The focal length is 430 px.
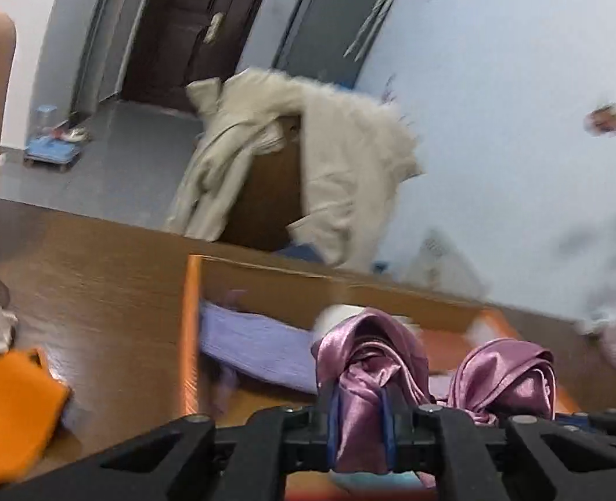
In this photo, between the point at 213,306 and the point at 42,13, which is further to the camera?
the point at 42,13

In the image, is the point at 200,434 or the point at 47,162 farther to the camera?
the point at 47,162

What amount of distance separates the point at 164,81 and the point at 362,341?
461.6 centimetres

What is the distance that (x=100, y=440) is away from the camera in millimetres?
249

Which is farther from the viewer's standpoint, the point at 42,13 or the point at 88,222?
the point at 42,13

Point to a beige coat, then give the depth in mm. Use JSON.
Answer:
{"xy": [318, 157], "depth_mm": 1033}

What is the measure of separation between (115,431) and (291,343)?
0.526 ft

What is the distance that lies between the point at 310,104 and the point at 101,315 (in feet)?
2.573

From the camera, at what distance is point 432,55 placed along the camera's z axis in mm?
1863

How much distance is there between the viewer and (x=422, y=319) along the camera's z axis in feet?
1.485

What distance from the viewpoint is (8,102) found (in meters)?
2.029

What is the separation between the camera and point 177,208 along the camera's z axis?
1.058 metres

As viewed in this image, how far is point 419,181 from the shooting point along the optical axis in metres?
1.751

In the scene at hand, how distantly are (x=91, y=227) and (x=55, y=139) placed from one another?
2427 mm

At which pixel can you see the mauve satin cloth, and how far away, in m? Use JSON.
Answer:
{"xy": [364, 360], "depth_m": 0.146}

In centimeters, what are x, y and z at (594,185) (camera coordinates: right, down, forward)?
(69.5, -17.5, 89.3)

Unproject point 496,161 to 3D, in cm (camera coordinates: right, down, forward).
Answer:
(60.1, -29.7, 129.6)

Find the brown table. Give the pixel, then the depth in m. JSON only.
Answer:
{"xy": [103, 290], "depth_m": 0.389}

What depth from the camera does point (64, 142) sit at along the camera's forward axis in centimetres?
240.1

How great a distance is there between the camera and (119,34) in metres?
3.462
